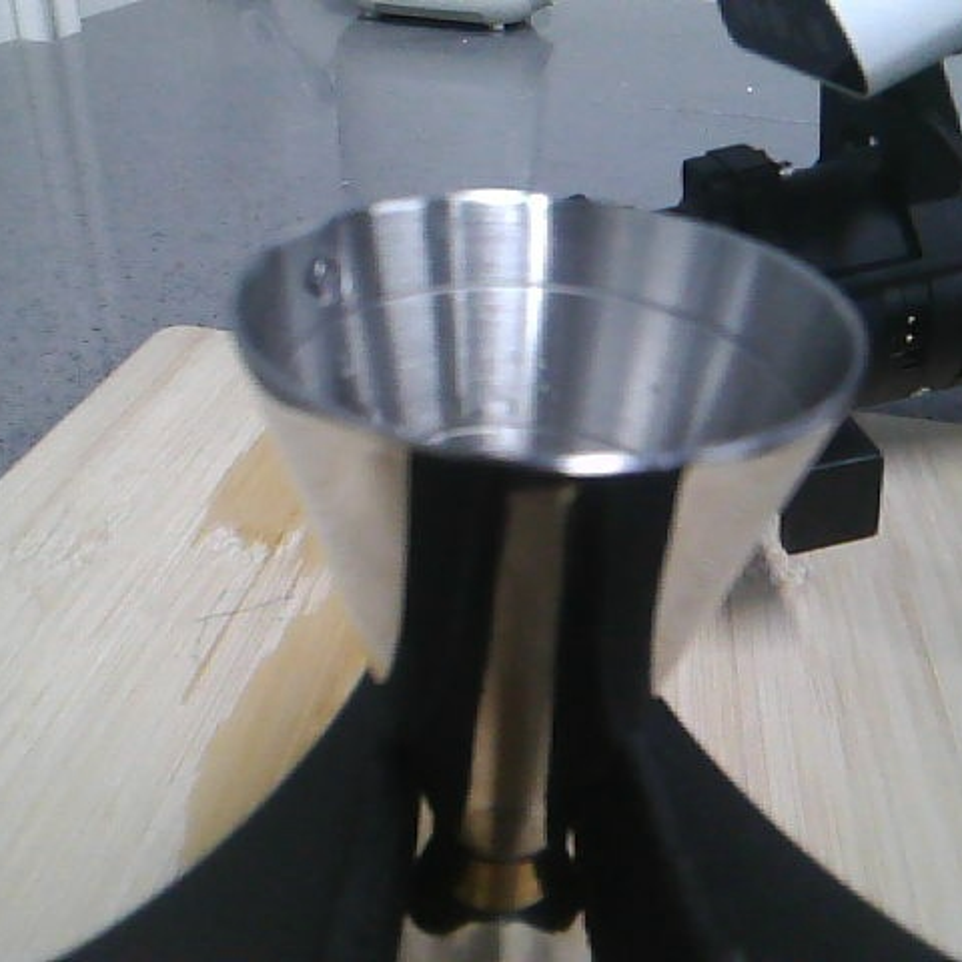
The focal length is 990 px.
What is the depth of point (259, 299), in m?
0.081
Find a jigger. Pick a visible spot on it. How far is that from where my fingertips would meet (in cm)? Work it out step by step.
Where the fingertips would meet: at (502, 721), depth: about 11.6 cm
Jigger: at (552, 411), depth: about 10.7 cm
Forward = object depth - fingertip depth = 10.7 - 11.6 = -0.9 cm
Right of the fingertips: about 0.5 cm
Down from the fingertips: about -3.6 cm
Total distance = sqrt(forward^2 + right^2 + down^2) = sqrt((-0.9)^2 + 0.5^2 + (-3.6)^2) = 3.7 cm
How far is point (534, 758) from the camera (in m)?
0.082
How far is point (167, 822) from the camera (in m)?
0.163
